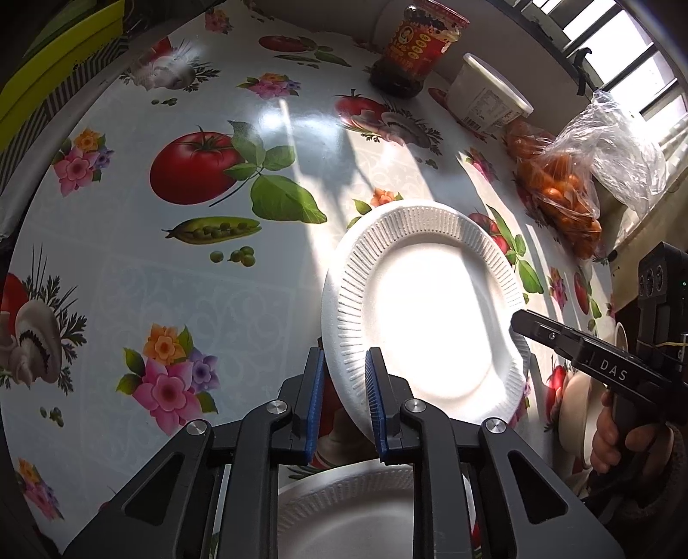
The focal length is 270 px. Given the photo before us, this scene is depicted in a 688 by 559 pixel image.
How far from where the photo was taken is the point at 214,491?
5.3 centimetres

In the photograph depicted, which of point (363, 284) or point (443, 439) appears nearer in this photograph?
point (443, 439)

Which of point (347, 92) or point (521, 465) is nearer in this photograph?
point (521, 465)

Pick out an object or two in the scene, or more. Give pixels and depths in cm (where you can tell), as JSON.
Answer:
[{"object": "barred window", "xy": [618, 47]}, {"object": "white plate", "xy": [425, 314], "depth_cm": 16.1}]

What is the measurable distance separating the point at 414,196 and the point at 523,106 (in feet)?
0.760

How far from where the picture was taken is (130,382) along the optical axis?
100 millimetres

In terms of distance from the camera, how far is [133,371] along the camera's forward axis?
10.3cm

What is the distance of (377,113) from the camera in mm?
220

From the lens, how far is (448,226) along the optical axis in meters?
0.178

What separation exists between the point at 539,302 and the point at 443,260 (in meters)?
0.150

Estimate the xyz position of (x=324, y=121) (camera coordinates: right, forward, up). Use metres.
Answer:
(-0.015, 0.192, 0.142)

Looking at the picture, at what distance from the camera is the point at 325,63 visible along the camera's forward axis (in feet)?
0.761

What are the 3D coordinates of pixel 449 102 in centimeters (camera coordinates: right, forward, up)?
(14.9, 27.5, 25.7)

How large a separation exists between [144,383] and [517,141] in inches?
19.72

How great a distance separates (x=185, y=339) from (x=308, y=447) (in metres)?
0.090

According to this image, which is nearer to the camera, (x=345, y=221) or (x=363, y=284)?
(x=363, y=284)

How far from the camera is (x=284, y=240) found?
0.493 feet

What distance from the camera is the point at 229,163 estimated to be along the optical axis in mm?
153
